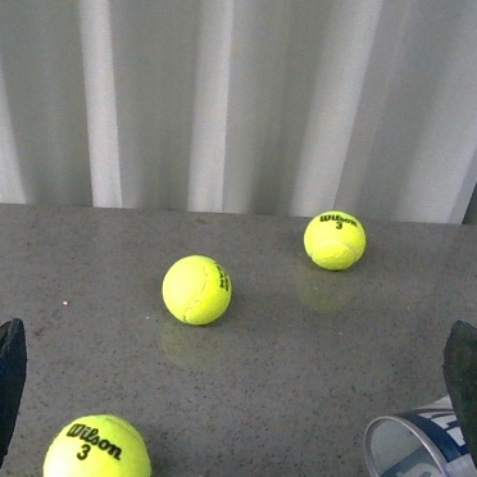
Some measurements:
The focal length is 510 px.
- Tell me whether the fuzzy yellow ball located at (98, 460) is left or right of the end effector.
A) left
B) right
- A)
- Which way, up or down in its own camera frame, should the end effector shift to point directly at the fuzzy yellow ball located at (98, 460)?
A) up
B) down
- B)
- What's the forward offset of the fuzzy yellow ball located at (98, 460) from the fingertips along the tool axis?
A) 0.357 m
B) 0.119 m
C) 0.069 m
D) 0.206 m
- B)
